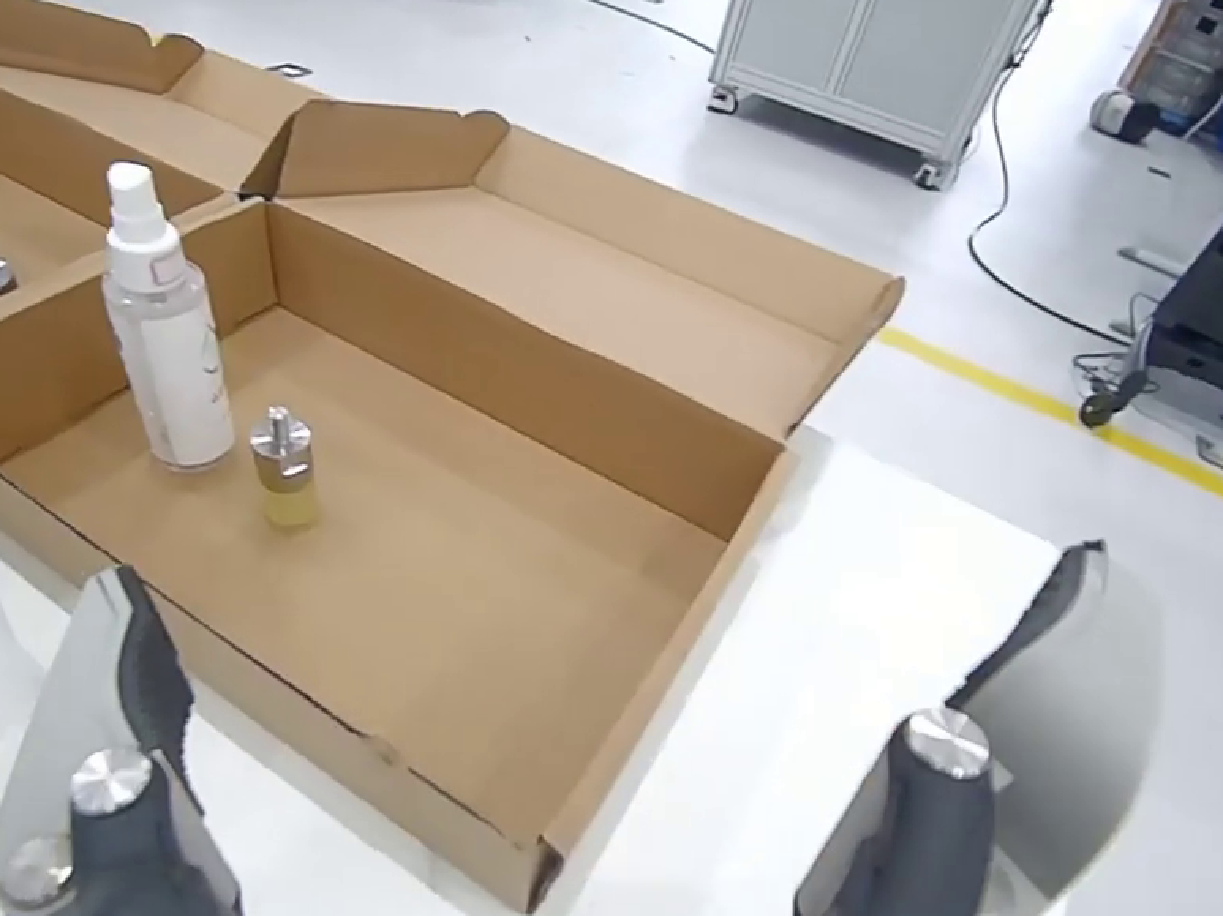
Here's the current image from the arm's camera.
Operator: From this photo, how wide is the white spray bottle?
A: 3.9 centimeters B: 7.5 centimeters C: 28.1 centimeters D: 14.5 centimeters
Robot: A
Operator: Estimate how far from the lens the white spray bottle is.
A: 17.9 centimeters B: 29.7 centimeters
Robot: B
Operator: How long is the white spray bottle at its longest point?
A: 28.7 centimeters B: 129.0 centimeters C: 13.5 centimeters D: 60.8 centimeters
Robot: C
